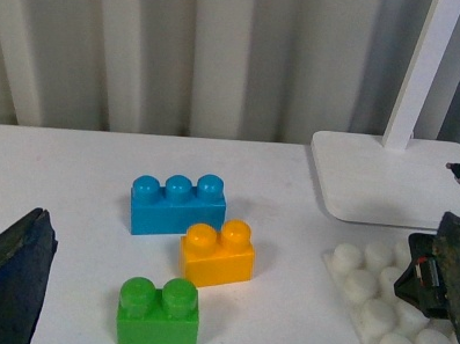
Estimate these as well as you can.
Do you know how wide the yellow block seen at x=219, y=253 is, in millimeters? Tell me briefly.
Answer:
Around 68 mm across.
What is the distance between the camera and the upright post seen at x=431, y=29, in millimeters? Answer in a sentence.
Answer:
I'd say 511 mm.
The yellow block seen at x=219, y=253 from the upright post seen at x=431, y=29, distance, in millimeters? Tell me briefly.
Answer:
approx 343 mm
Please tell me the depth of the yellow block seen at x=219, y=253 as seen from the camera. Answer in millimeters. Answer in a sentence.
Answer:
I'd say 416 mm.
